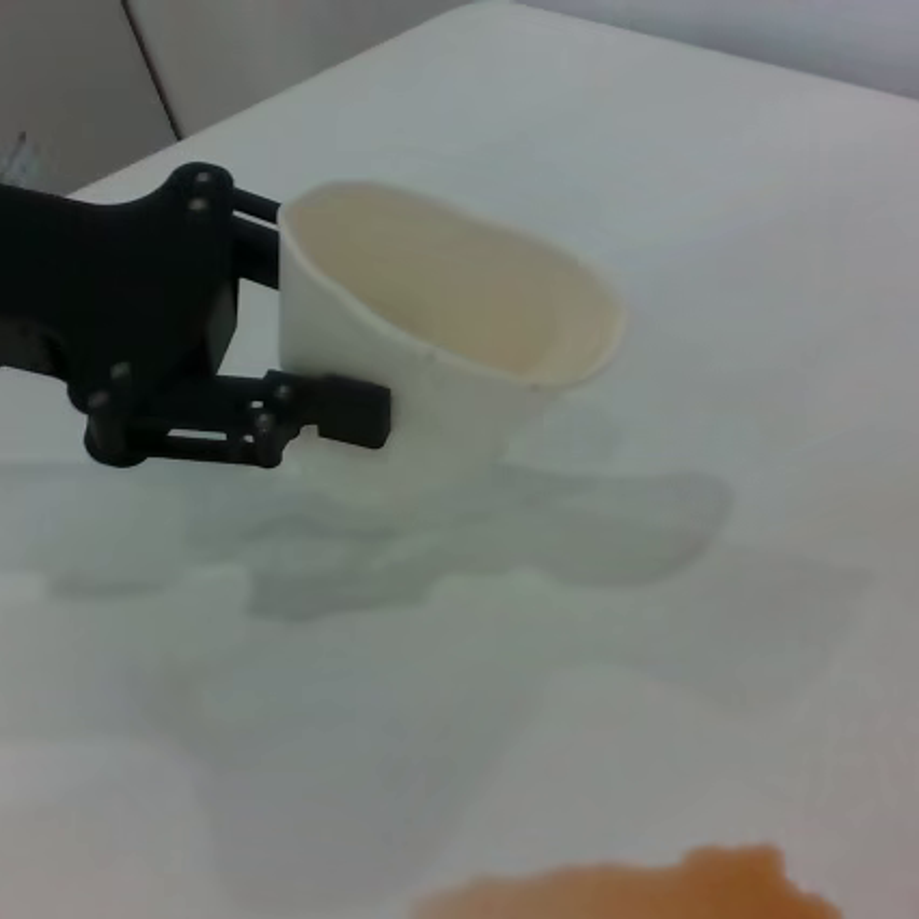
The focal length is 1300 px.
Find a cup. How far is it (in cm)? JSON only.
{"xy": [436, 303], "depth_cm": 35.3}
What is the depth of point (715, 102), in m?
0.584
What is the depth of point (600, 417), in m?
0.429
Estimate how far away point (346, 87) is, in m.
0.719
